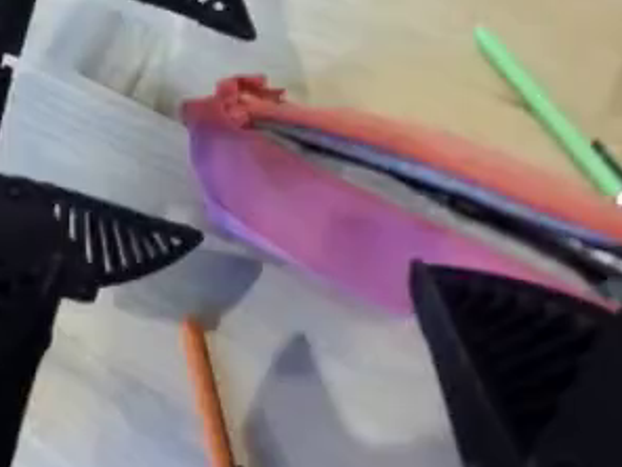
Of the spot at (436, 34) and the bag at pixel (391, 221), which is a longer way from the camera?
the spot at (436, 34)
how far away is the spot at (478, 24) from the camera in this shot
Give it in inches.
16.8 inches
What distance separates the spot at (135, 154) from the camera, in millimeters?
450 millimeters
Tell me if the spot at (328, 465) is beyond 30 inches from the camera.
no
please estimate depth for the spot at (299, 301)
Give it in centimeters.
41.7 centimeters
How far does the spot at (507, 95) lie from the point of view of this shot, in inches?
16.4 inches
